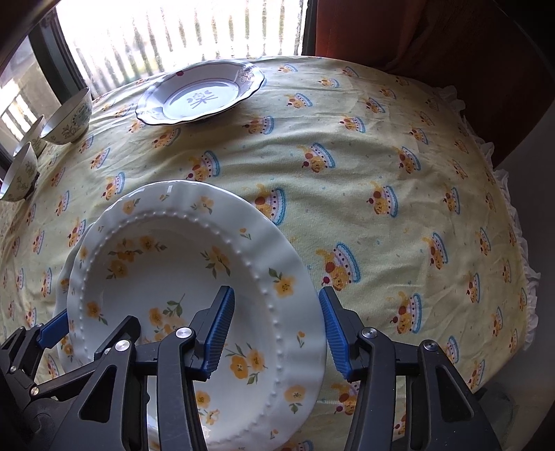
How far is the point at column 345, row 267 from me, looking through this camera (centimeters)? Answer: Approximately 17.0 centimeters.
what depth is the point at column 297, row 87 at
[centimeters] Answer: Approximately 25.9 centimeters.
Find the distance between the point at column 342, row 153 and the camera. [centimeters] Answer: Approximately 20.9 centimeters.
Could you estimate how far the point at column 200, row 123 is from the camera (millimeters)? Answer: Approximately 224 millimeters.
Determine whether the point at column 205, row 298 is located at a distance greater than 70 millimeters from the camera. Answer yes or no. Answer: Yes.
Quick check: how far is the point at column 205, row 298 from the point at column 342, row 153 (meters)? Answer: Approximately 0.193 meters.
